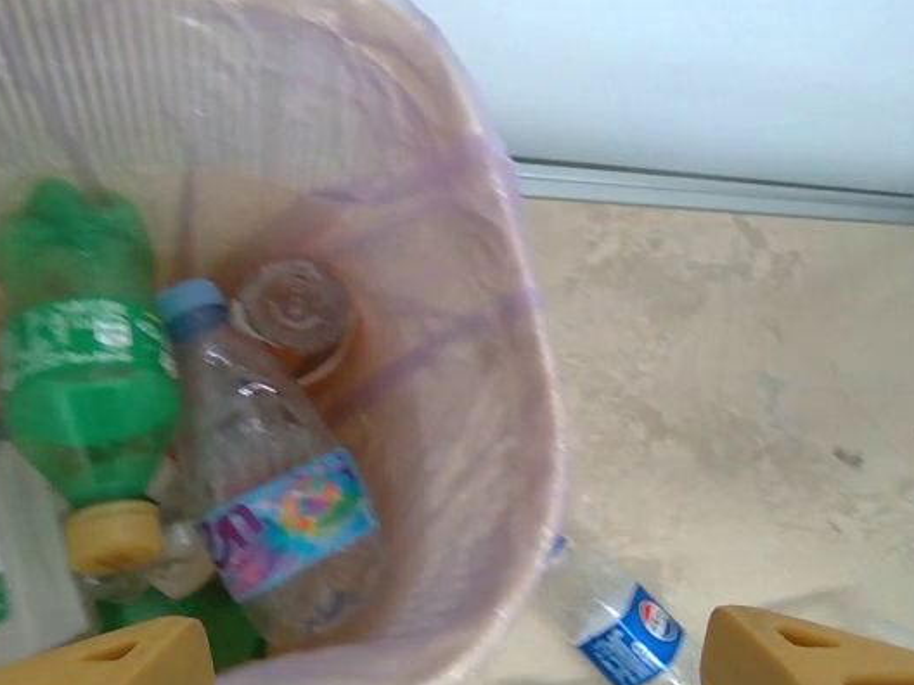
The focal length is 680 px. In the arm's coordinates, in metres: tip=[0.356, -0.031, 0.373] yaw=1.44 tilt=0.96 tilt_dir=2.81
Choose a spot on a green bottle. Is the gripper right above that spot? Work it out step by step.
Green bottle: at (82, 355)
Spot straight below the gripper: (370, 674)
Gap right in the image ≈ -0.099 m
Gap up in the image ≈ 0.110 m
Image right, in the arm's axes = (cos(yaw), sin(yaw)) = (cos(1.44), sin(1.44)) = (0.130, 0.991)
Image up, in the arm's axes = (-sin(yaw), cos(yaw)) = (-0.991, 0.130)
Move = gap right · image right + gap up · image up = -0.099 · (0.130, 0.991) + 0.110 · (-0.991, 0.130) = (-0.122, -0.084) m
New position = tip + move = (0.356, -0.031) + (-0.122, -0.084) = (0.234, -0.115) m
Distance to move = √((-0.122)² + (-0.084)²) = 0.148 m
Lined up (within 0.02 m)? 0.148 ≥ 0.02, so no
